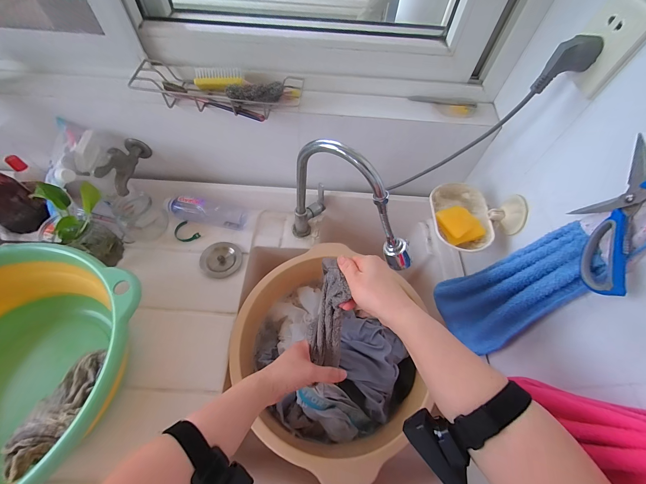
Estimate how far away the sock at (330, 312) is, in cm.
41.5
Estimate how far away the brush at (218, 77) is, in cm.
48.9
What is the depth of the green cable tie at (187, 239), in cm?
62.1
